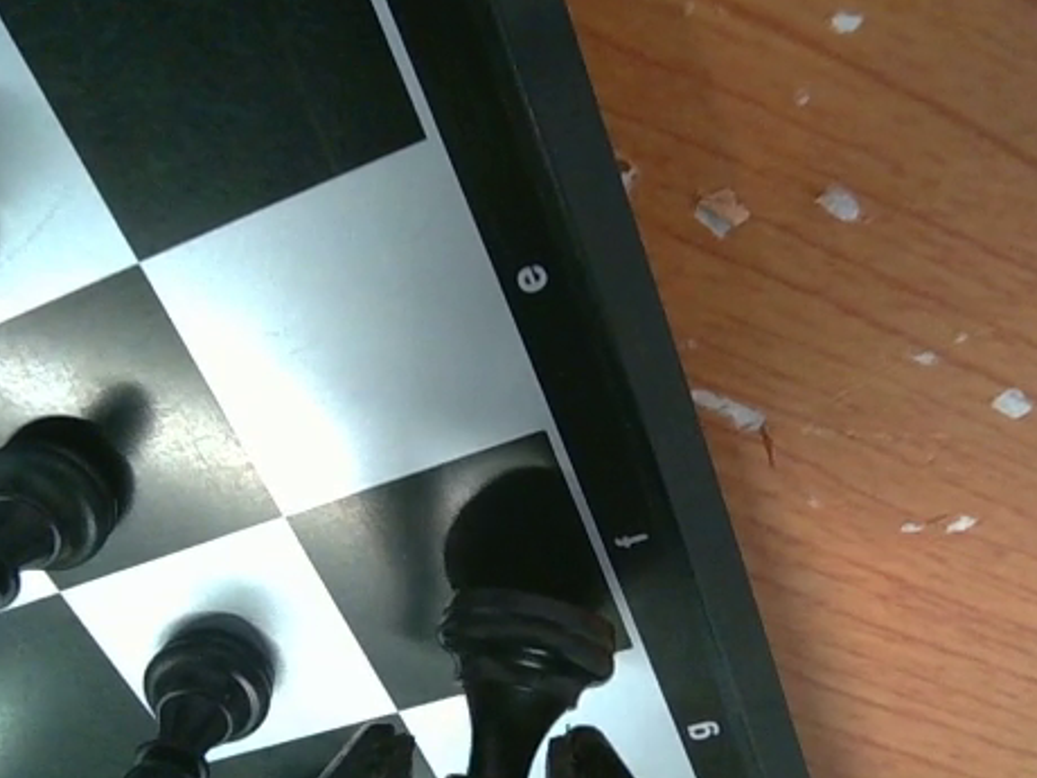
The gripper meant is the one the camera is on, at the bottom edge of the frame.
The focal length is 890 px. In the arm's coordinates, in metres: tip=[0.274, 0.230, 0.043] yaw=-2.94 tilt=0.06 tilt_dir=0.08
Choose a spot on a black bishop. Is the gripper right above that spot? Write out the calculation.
Black bishop: pixel (519, 677)
Going straight down, the gripper lands at: (490, 758)
Gap right in the image ≈ 0.003 m
Gap up in the image ≈ 0.011 m
Image right, in the arm's axes = (cos(yaw), sin(yaw)) = (cos(-2.94), sin(-2.94)) = (-0.980, -0.200)
Image up, in the arm's axes = (-sin(yaw), cos(yaw)) = (0.200, -0.980)
Move = gap right × image right + gap up × image up = 0.003 × (-0.980, -0.200) + 0.011 × (0.200, -0.980) = (-0.001, -0.011) m
Target = tip + move = (0.274, 0.230) + (-0.001, -0.011) = (0.273, 0.219) m
Length of the move = √((-0.001)² + (-0.011)²) = 0.011 m
Lined up (within 0.02 m)? 0.011 < 0.02, so yes
